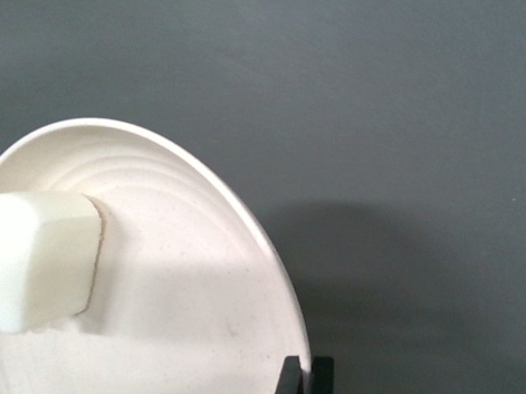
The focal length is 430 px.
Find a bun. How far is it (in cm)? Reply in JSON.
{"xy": [32, 260], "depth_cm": 16.9}
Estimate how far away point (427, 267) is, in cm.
27.5
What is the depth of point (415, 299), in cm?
28.1
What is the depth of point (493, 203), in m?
0.257
